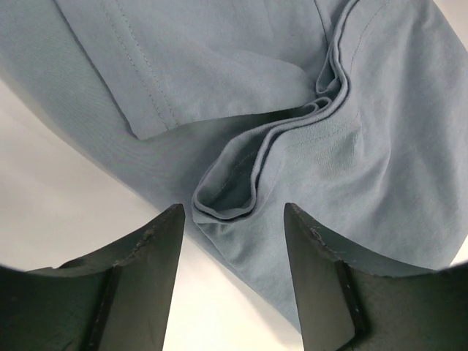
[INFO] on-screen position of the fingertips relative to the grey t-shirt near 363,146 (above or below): below
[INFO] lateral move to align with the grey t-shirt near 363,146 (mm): 85 right
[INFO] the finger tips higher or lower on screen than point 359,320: higher
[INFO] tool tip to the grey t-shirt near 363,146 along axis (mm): 50
